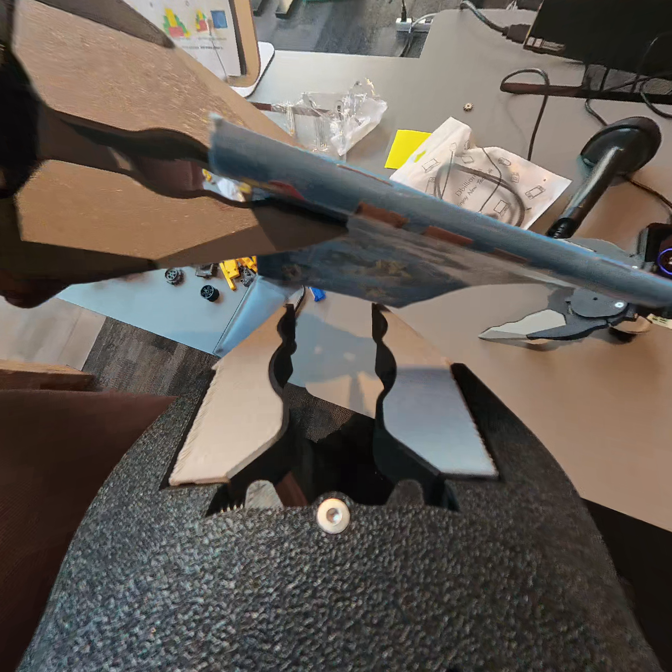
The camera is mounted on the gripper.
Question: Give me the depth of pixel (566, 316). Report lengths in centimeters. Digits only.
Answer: 31.6

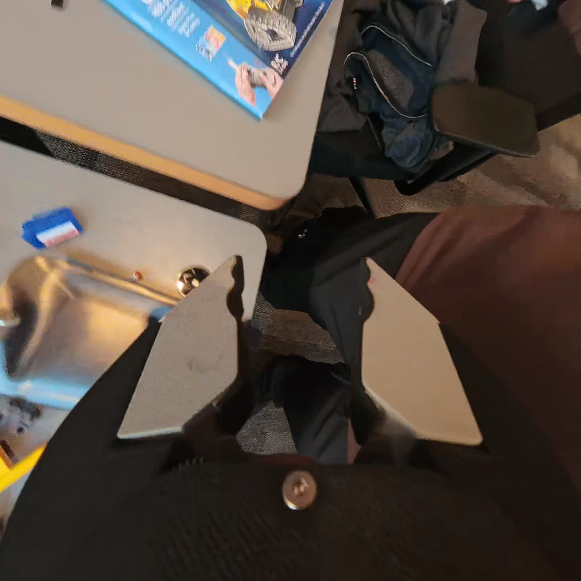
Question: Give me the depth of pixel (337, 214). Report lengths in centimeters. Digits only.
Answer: 78.7

